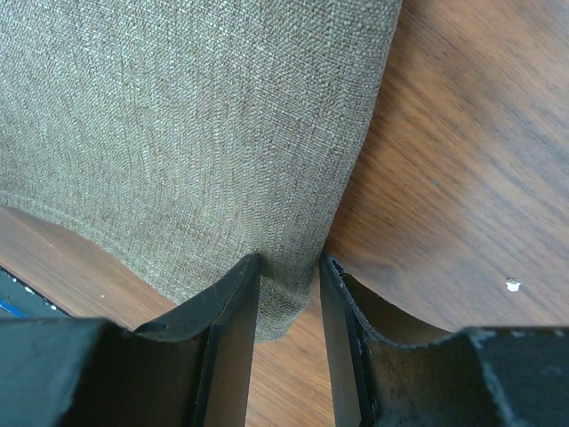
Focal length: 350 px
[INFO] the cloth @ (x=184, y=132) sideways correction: 4.0 centimeters left
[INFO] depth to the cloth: 13.4 centimeters
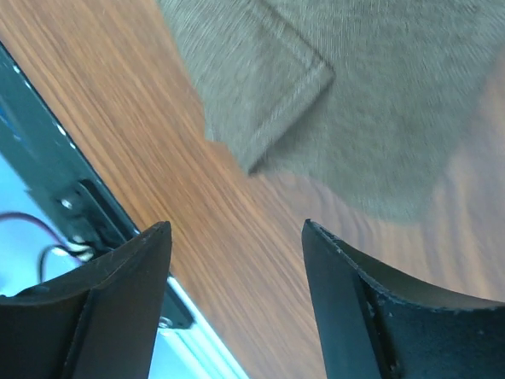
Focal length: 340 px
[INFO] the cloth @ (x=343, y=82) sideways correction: 5.4 centimeters right
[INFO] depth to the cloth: 16.9 centimeters
